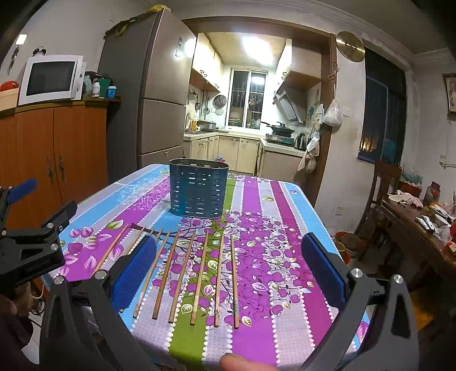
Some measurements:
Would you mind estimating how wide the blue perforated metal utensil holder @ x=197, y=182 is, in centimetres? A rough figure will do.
15 centimetres

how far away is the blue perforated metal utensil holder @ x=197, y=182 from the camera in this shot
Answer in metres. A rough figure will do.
0.43 metres

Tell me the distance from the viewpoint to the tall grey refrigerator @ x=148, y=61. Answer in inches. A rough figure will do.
31 inches

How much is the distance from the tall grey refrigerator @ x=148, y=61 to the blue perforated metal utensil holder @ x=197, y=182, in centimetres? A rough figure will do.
94 centimetres

